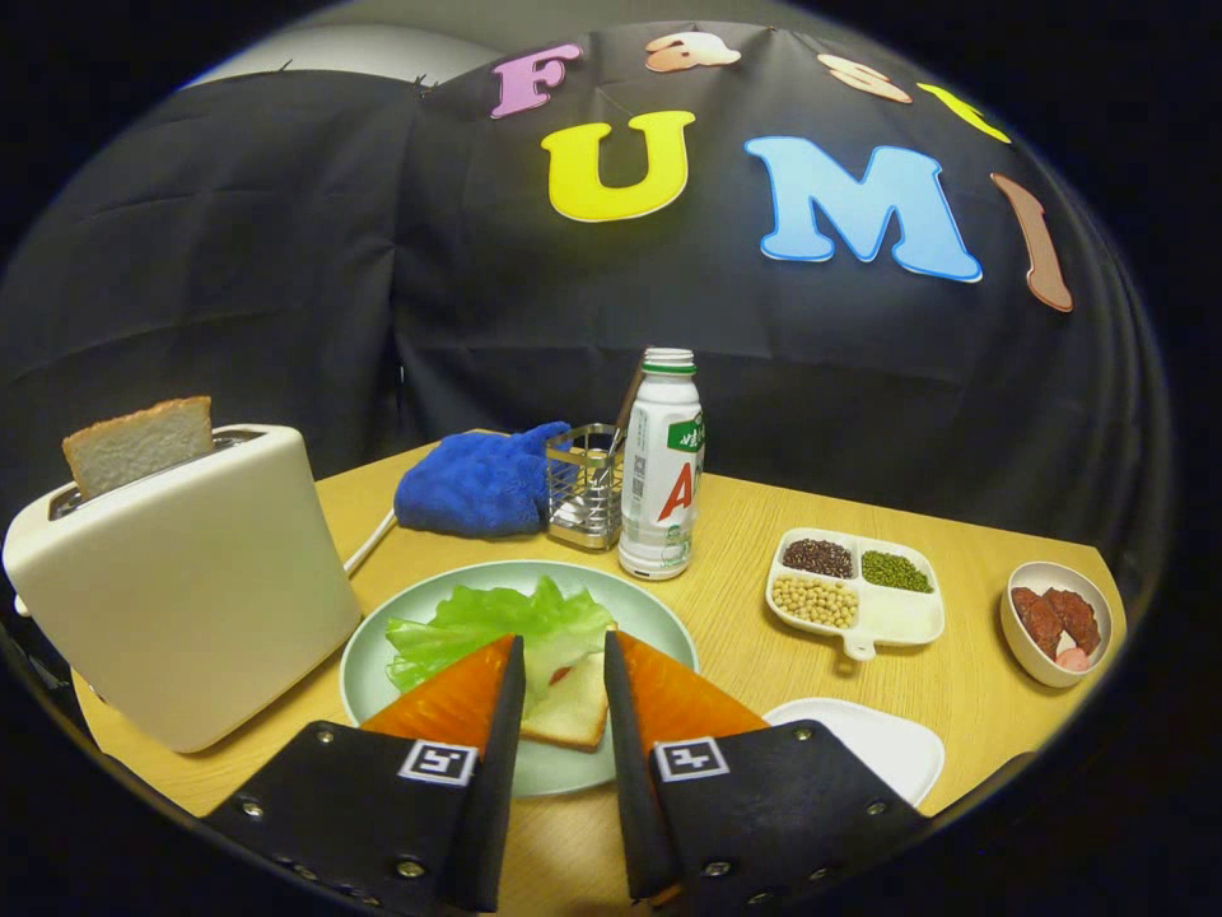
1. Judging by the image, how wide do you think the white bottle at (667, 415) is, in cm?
6.0
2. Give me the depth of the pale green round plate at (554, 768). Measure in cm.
15.8
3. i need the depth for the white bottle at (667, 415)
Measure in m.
0.292
